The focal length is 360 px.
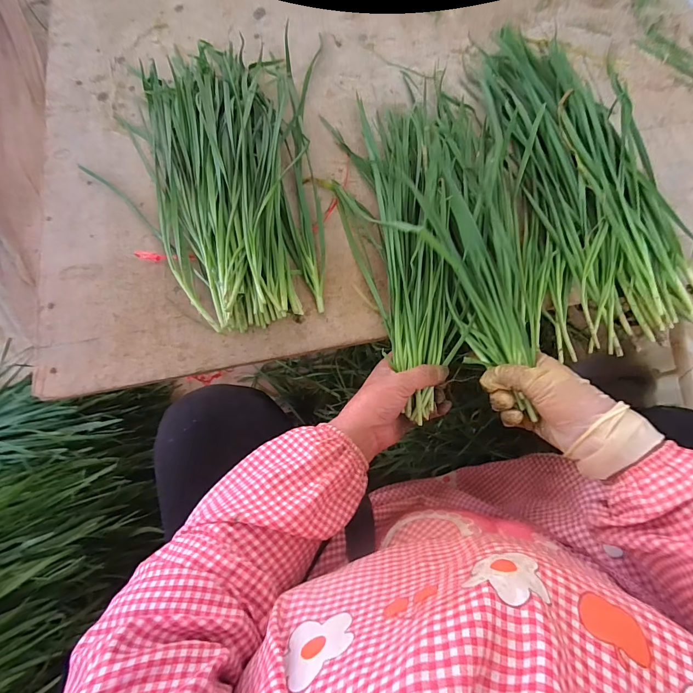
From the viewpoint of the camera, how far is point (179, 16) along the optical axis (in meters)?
0.53

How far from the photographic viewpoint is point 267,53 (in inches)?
19.83

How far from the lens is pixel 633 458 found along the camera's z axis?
268mm

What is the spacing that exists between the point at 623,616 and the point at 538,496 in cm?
23.9

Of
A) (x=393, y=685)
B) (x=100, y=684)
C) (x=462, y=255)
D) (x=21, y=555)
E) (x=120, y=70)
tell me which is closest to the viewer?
(x=393, y=685)

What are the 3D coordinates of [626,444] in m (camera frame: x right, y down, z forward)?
(0.210, 0.074, 0.271)

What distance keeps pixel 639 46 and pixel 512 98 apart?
22.0 centimetres

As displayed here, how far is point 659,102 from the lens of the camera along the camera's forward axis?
46.5 centimetres

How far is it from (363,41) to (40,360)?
1.929ft

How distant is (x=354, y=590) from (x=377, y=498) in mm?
191

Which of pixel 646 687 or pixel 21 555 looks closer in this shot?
pixel 646 687

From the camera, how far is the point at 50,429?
2.073 ft

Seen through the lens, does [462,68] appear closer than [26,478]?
Yes

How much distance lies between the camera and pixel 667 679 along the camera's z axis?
0.17m

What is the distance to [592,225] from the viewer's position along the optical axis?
398 millimetres

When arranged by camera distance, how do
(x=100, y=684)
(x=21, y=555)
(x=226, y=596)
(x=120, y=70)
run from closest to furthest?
(x=100, y=684) < (x=226, y=596) < (x=21, y=555) < (x=120, y=70)

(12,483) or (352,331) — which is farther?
(12,483)

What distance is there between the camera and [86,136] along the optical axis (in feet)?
1.57

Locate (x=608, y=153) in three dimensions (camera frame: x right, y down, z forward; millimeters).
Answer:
(295, -218, 406)

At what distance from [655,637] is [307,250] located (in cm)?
40.4

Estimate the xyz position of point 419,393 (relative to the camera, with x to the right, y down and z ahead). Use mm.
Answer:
(72, 46, 355)

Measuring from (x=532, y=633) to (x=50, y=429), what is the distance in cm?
76.3

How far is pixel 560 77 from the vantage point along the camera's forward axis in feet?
1.48
